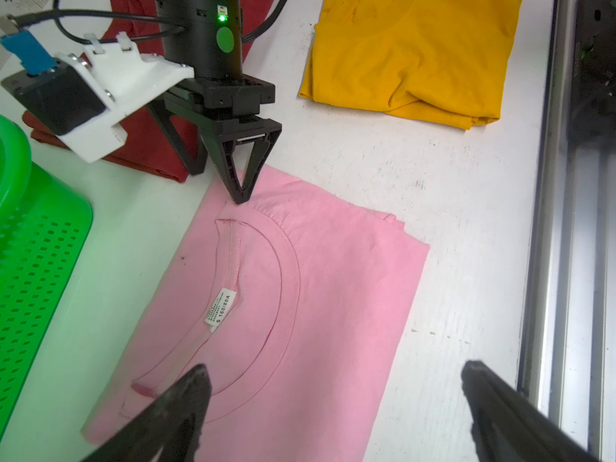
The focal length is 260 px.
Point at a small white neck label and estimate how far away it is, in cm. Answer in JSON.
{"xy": [224, 300], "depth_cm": 24.0}
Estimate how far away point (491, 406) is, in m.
0.078
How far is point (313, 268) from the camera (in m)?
0.248
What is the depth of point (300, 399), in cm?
22.2
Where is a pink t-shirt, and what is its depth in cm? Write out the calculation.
Pixel: (319, 262)
Edge pixels: (154, 294), (385, 385)
Span in pixels = √((385 - 154)² + (385 - 294)²) = 248 px
Real span ≈ 23.1 cm
Distance from the camera = focal length × real span / span in pixels = 260 × 23.1 / 248 = 24.2 cm
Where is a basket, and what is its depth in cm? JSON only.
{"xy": [32, 217], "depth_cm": 21.8}
